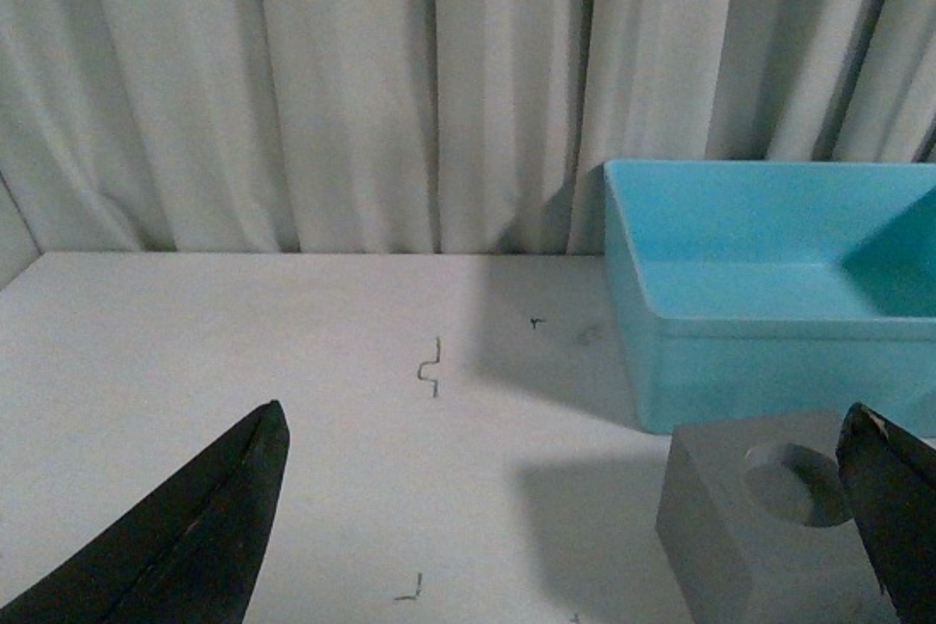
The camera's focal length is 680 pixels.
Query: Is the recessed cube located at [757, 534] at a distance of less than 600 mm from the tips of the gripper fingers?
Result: Yes.
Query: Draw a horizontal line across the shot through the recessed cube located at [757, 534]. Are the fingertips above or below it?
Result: Above.
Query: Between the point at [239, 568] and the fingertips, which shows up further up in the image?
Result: The fingertips.
